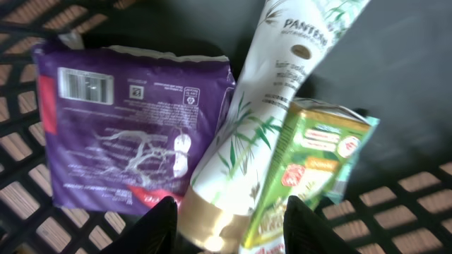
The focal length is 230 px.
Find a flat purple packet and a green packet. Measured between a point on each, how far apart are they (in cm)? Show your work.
Flat purple packet: at (134, 127), depth ≈ 15.2 cm
Green packet: at (319, 161), depth ≈ 14.9 cm
Gap across the image ≈ 12.3 cm
Depth gap = 15.2 − 14.9 = 0.3 cm
Total distance = √(gap across the image² + depth gap²) = √(12.3² + 0.3²) = 12.3 cm
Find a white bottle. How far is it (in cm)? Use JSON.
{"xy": [263, 120], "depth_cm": 12.6}
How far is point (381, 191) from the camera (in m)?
0.21
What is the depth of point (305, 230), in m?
0.07
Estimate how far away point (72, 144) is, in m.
0.16
